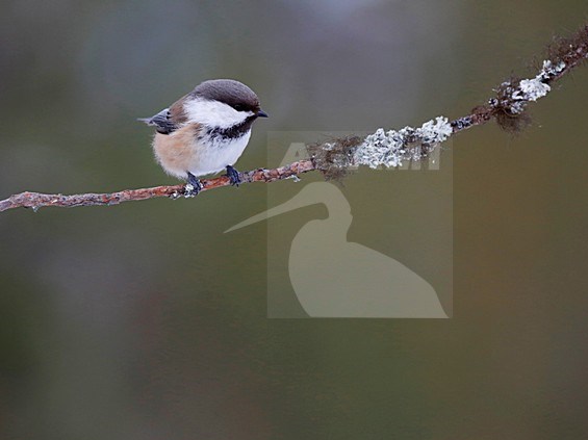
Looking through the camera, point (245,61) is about 1.08m away.
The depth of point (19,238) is 1.02m.
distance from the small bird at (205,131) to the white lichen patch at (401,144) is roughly 0.19m
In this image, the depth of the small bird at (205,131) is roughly 0.74m.
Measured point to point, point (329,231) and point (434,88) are 0.19m apart.
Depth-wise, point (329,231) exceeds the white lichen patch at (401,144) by 0.41m.
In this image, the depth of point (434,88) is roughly 1.07m.
